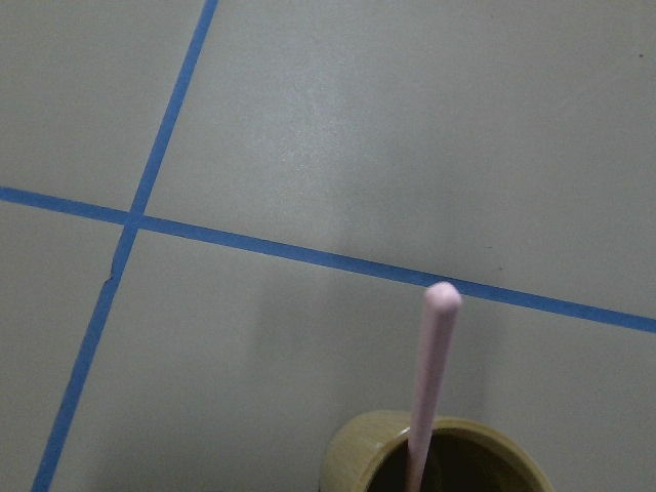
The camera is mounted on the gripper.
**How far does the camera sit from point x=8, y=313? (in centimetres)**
30.6cm

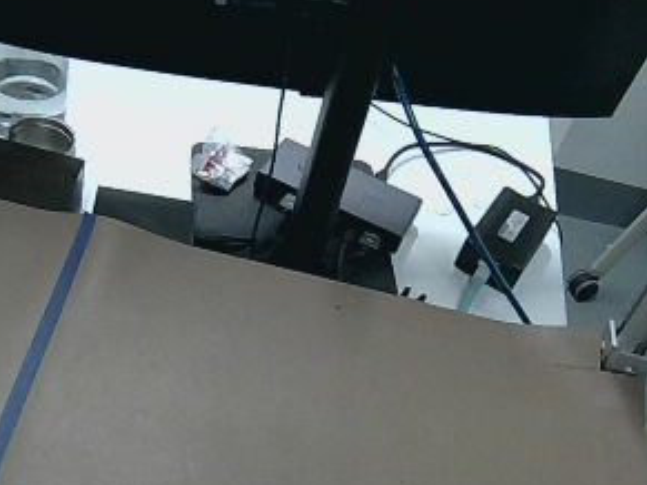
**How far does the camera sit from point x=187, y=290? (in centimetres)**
68.7cm

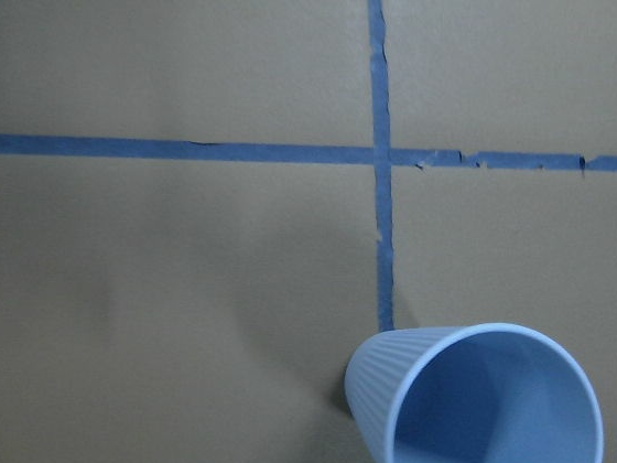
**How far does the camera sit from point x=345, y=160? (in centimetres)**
28.4cm

